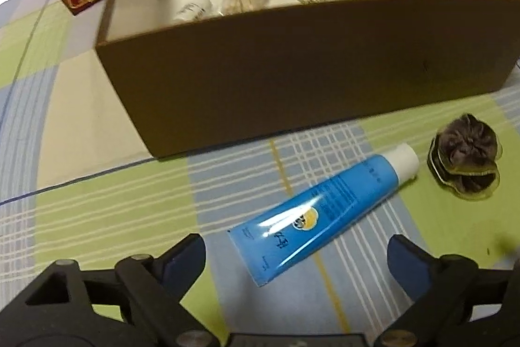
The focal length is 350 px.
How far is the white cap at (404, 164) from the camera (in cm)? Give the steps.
Actual span ≈ 2.6 cm
Edge pixels: (394, 147), (413, 178)
Apparent span = √((413 - 394)² + (178 - 147)²) = 36 px
Distance from the camera = focal length × actual span / apparent span = 350 × 2.6 / 36 = 25.3 cm
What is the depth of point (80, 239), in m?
0.226
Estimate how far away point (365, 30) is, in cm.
20.8
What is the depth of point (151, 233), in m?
0.234
